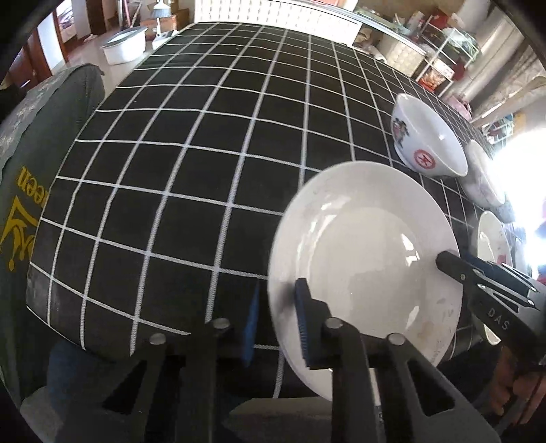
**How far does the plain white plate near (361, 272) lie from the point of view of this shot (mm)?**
143mm

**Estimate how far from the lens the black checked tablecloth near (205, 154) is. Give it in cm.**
15.6cm

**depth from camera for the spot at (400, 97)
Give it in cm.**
16.5cm

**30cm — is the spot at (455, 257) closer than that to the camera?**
yes

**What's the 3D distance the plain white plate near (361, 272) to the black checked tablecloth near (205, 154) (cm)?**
15.3cm

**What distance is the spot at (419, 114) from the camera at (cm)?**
18.6cm

